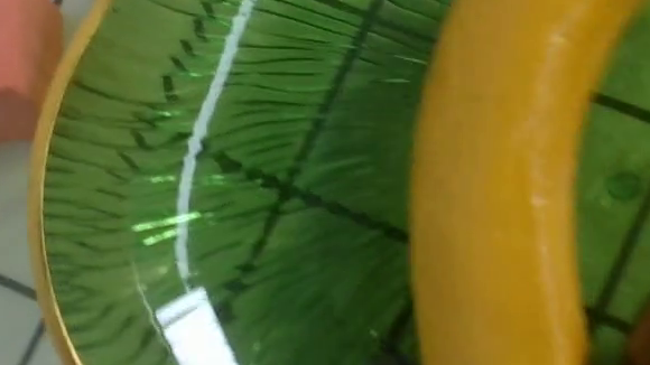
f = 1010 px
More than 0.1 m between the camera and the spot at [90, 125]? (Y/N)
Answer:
Y.
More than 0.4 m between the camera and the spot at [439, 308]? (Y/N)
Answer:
N.
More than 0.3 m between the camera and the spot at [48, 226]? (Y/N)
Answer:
N.
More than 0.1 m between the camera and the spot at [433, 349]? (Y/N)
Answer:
Y.
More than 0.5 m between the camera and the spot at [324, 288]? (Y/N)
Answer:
N.
